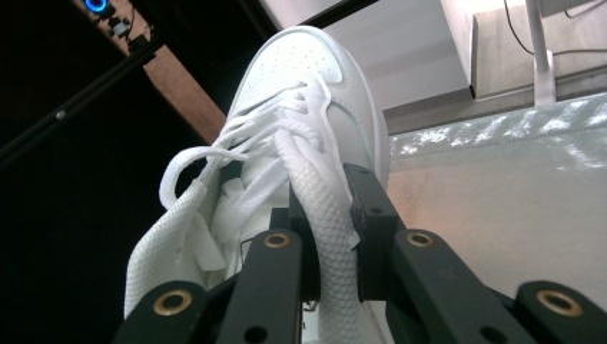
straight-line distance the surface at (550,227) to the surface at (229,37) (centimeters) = 125.3
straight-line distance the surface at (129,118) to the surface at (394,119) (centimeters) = 129.2
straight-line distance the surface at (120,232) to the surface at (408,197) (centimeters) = 110.9
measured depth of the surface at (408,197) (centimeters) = 24.1
